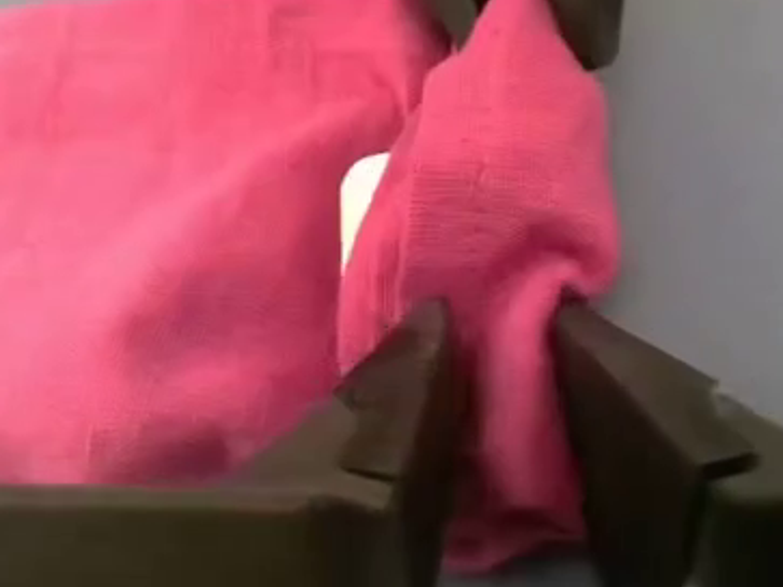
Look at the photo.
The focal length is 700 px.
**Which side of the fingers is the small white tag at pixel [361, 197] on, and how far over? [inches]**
0.8 to the left

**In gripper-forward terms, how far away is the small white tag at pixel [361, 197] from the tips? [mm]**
14

